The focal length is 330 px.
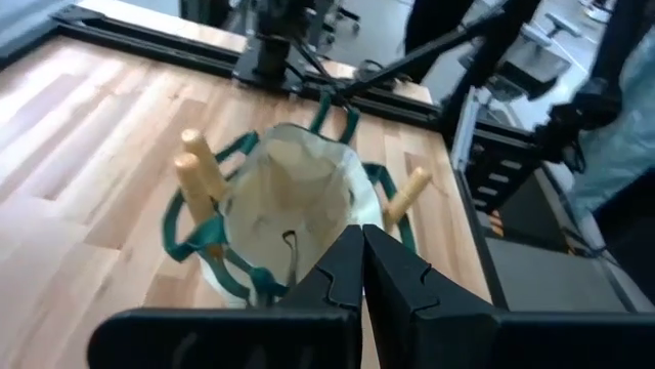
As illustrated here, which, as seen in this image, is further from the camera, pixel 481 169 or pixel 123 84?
pixel 481 169

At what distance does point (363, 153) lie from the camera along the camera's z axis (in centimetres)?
57.9

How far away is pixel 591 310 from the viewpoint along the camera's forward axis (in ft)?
5.328

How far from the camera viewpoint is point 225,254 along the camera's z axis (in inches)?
8.83

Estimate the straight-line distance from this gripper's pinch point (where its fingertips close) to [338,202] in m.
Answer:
0.239

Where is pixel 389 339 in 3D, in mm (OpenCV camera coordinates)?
(14, 34, 75)

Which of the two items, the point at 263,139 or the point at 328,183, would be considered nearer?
the point at 263,139

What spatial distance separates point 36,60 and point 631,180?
7.677 ft

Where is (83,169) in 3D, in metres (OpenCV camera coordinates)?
(-0.306, -0.022, 0.407)

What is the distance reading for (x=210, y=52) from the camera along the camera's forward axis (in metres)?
0.645

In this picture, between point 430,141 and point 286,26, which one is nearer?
point 286,26

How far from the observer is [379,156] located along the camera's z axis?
1.922 feet

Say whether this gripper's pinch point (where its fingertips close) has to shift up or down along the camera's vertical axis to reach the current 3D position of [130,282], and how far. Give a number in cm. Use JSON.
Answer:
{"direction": "down", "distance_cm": 7.7}

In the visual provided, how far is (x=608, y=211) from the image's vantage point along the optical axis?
1.862 metres

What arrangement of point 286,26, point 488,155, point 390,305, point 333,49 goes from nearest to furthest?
point 390,305 → point 286,26 → point 488,155 → point 333,49

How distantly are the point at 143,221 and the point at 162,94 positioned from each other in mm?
259

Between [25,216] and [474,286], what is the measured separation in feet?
1.767

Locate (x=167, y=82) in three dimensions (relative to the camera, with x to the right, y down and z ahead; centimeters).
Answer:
(-28.0, -18.1, 56.8)

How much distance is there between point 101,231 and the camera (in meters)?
0.361

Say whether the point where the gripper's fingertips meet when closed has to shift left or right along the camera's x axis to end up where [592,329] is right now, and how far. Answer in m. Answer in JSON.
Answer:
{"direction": "right", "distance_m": 0.018}

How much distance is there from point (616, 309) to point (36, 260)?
7.486 ft

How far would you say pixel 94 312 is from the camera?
1.006 feet

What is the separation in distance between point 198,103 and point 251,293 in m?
0.426

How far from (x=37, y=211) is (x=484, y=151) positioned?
754 mm

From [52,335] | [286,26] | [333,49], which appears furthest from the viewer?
[333,49]

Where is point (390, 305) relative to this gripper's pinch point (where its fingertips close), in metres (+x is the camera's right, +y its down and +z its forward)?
(0.003, 0.007, -0.038)

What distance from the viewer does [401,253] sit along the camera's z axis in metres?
0.082
